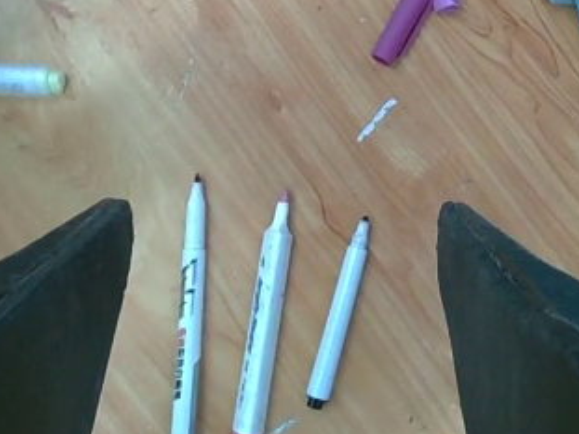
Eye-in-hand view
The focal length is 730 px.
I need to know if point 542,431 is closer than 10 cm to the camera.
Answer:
yes
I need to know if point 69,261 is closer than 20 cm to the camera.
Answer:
yes
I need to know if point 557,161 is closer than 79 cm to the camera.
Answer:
yes
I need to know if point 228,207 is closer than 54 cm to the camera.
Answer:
yes
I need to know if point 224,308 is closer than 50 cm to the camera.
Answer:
yes
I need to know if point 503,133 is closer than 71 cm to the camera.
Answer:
yes
